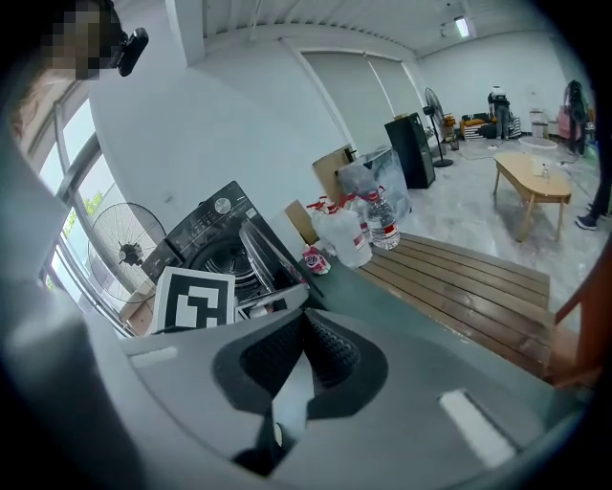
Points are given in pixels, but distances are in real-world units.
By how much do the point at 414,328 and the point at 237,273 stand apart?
2.805 ft

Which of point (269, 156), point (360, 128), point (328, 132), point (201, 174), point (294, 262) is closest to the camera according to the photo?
point (294, 262)

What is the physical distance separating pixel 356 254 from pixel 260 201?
984mm

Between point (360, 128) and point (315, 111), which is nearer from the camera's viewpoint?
point (315, 111)

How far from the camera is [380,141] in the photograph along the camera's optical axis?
1.931 metres

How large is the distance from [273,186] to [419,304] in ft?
4.807

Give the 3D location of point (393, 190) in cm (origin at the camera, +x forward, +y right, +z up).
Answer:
(130.8, 88.4, 49.7)

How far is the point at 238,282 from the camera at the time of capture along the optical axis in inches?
25.28

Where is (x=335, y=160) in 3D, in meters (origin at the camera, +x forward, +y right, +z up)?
(1.520, 0.324, 0.908)

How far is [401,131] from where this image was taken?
1.456m

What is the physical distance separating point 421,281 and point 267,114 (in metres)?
1.884

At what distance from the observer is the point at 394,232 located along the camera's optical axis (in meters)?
1.074

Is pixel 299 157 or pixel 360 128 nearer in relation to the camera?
pixel 299 157

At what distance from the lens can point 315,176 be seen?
1.499m

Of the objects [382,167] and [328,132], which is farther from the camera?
[328,132]

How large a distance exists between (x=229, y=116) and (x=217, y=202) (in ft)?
3.787

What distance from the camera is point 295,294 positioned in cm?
20.4

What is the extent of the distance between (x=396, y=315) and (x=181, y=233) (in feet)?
3.426

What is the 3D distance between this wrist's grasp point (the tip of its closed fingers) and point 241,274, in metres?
0.619

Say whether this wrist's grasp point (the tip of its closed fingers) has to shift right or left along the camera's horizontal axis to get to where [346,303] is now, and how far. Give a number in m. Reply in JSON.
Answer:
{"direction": "right", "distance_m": 0.245}

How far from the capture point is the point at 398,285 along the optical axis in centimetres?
79.0

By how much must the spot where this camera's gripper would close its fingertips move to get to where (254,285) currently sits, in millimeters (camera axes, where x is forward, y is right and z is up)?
(561, -248, -173)

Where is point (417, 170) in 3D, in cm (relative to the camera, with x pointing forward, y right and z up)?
(162.3, 154.9, 96.4)

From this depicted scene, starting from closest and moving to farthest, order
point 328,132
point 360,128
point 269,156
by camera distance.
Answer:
point 269,156 → point 328,132 → point 360,128

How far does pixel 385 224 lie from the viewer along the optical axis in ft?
3.428

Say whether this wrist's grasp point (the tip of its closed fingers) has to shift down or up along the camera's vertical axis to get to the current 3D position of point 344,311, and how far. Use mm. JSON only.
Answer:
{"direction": "down", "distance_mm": 363}

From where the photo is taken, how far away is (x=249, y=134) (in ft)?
3.686
